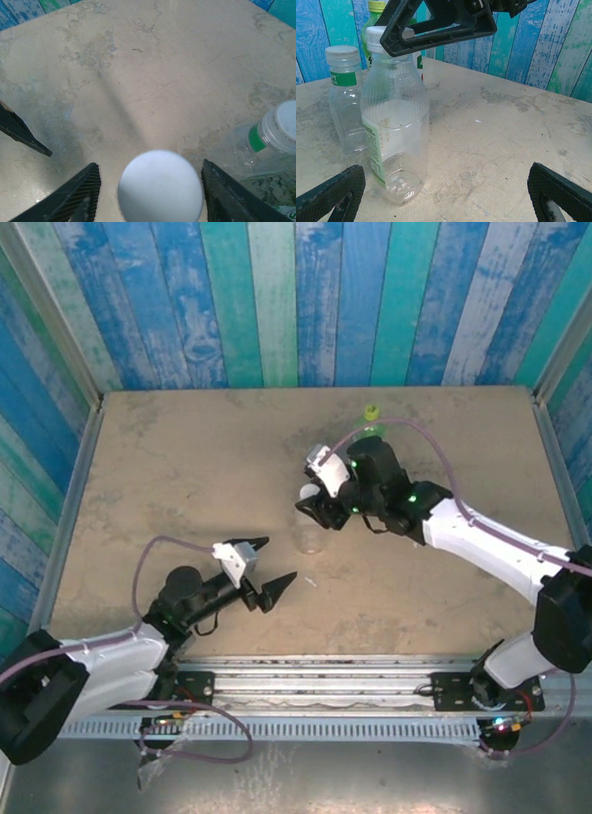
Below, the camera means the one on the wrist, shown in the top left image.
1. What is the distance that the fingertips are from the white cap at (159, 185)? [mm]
Around 14 mm, I'd say.
